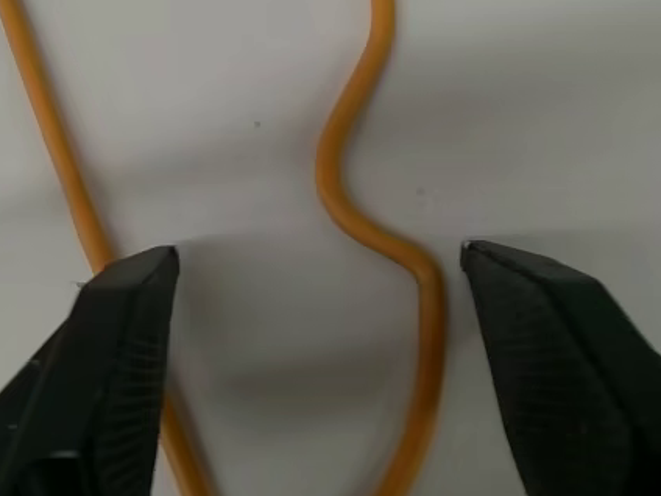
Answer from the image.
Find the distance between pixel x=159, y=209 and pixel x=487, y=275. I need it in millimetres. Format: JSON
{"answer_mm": 55}
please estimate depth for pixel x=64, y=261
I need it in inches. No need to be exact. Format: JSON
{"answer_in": 4}
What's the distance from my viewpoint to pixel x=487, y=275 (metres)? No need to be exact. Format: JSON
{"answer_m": 0.09}
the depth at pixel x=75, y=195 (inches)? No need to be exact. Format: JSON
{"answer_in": 4}
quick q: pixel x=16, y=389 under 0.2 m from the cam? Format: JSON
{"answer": true}
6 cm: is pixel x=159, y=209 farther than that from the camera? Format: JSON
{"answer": true}
